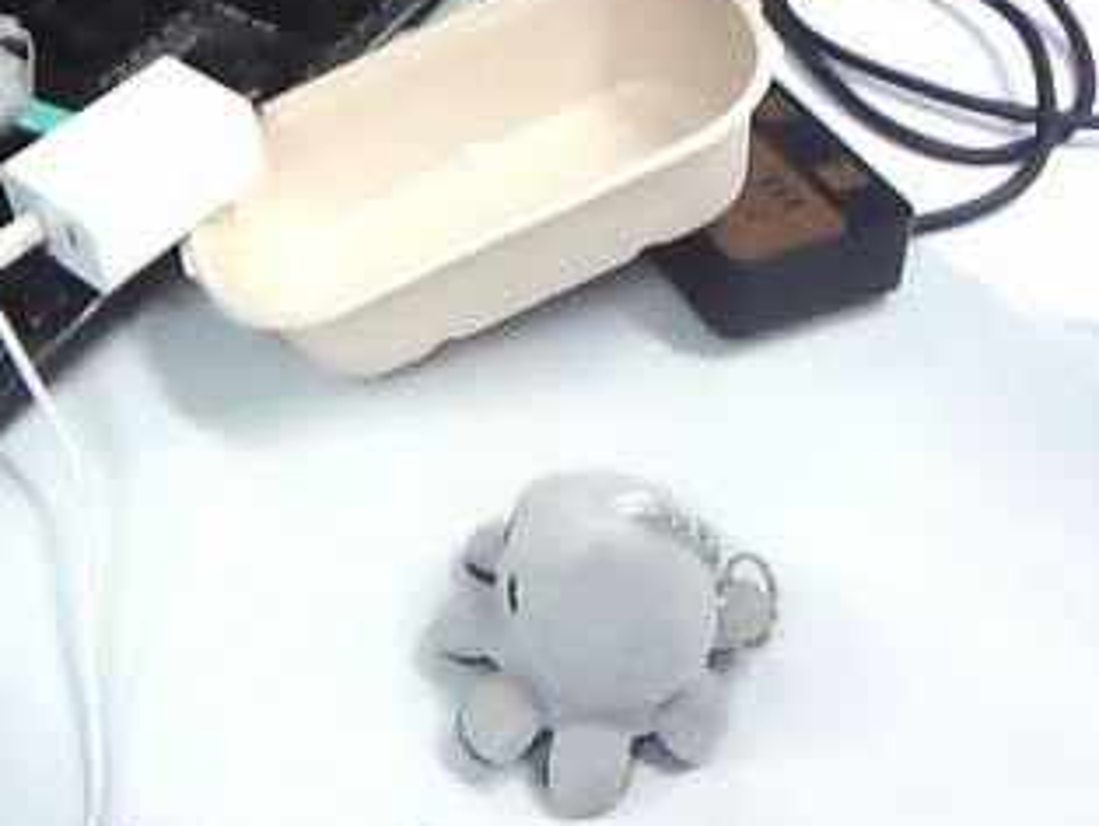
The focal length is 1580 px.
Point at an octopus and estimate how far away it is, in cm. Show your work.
Pixel: (600, 628)
Opposite edges: (529, 773), (662, 496)
Span in pixels = √((662 − 529)² + (773 − 496)²) = 307 px
True span ≈ 7.9 cm
Depth = focal length × true span / span in pixels = 1580 × 7.9 / 307 = 40.7 cm
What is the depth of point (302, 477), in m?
0.472
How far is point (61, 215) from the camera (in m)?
0.465
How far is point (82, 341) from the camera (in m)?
0.515
